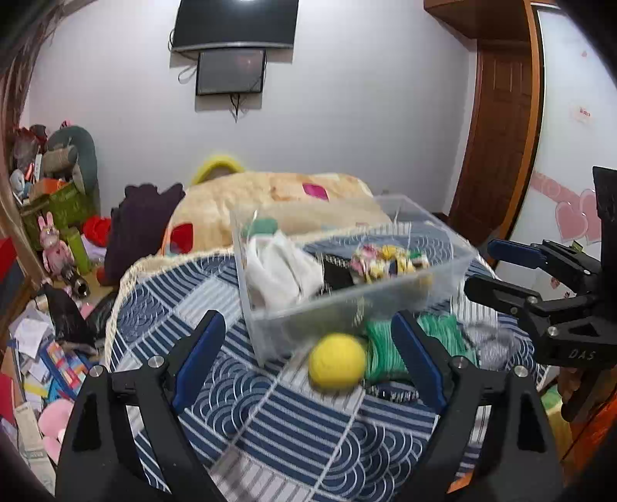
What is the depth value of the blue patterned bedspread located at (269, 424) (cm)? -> 15.0 cm
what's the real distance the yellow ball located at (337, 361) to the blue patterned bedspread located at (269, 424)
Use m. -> 0.078 m
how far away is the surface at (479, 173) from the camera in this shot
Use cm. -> 170.1 cm
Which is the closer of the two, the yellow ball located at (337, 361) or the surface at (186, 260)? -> the yellow ball located at (337, 361)
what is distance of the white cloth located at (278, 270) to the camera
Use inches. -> 7.9 in
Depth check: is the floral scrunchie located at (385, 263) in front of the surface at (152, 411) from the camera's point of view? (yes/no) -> no
